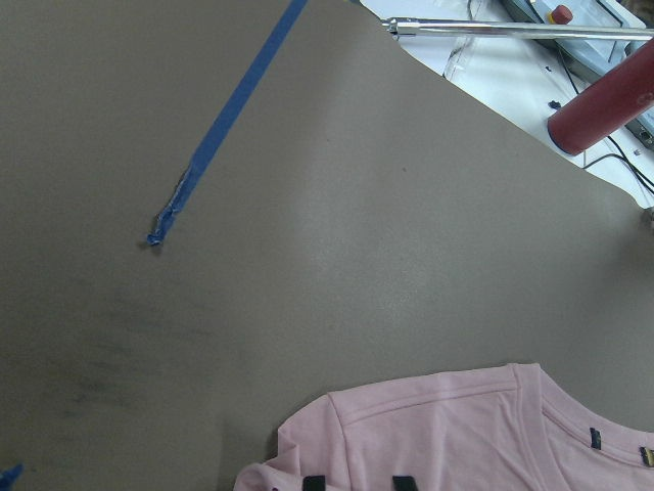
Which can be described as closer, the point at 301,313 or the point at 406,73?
the point at 301,313

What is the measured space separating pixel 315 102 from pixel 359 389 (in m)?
0.191

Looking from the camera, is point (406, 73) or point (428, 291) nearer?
point (428, 291)

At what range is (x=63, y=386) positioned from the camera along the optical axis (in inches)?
7.87

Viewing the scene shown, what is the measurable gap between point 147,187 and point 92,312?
7.2 centimetres

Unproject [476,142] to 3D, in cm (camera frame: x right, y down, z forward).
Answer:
(12.1, -8.5, 38.5)

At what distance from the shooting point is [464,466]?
263mm

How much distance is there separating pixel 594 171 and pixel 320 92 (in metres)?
0.481

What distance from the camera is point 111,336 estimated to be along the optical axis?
21.5 centimetres

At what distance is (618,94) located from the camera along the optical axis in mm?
552

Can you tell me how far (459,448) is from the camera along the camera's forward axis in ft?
0.874

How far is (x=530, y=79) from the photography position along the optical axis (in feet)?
2.190

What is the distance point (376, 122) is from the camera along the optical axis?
345mm

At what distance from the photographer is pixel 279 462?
221 millimetres

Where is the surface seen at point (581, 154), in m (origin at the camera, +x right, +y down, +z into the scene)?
(0.347, -0.127, 0.647)

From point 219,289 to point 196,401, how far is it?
0.183ft

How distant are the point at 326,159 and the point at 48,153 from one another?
15.8cm

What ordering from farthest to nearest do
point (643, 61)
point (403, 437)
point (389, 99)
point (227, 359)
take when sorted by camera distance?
1. point (643, 61)
2. point (389, 99)
3. point (403, 437)
4. point (227, 359)

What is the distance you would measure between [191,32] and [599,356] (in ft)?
1.184

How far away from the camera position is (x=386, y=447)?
0.816 feet

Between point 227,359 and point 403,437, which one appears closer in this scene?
point 227,359

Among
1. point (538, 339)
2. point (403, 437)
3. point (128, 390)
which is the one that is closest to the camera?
point (128, 390)

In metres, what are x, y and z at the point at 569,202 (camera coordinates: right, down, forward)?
(0.207, -0.040, 0.406)
